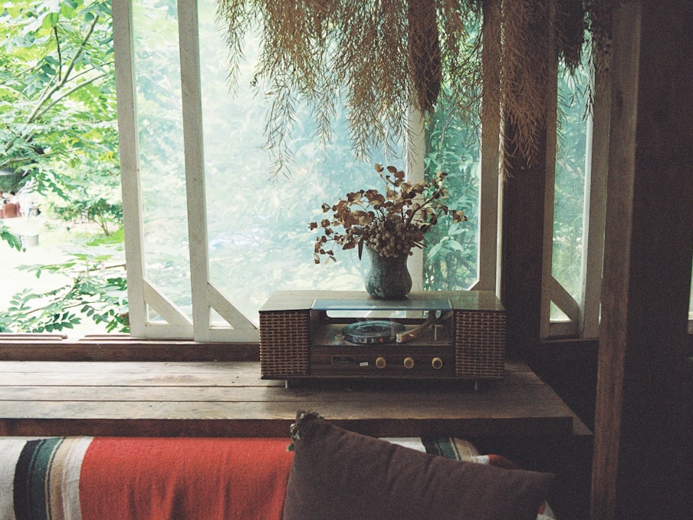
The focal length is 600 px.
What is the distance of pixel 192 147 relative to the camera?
218 cm

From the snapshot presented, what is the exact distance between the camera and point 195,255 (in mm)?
2247

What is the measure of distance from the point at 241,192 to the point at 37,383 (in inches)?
38.2

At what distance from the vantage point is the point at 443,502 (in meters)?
1.25

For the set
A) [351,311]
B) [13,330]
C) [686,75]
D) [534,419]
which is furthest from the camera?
[13,330]

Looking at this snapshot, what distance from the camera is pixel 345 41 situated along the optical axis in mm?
1188

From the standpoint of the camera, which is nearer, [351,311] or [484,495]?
[484,495]

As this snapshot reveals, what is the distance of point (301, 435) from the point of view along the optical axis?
1.40m

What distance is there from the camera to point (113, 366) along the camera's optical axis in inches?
87.7

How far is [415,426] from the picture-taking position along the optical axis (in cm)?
171

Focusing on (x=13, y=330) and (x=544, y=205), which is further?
(x=13, y=330)

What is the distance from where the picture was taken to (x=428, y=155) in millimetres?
2162

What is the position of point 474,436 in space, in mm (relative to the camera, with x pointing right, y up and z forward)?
(384, -529, 1795)

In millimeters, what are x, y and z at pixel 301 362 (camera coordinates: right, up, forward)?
(-143, -325, 1899)

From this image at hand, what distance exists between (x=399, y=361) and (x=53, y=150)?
8.00ft

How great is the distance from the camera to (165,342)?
7.53 feet

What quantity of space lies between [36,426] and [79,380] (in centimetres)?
33

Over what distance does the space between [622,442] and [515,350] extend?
98 cm

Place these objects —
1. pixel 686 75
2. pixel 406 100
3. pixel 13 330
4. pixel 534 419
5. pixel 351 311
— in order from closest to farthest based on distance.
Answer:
pixel 686 75 → pixel 406 100 → pixel 534 419 → pixel 351 311 → pixel 13 330

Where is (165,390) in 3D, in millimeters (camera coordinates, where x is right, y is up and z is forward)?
(-594, -430, 1960)

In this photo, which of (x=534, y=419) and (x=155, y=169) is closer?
(x=534, y=419)

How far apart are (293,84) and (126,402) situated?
1.16 metres

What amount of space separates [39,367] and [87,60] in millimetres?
1657
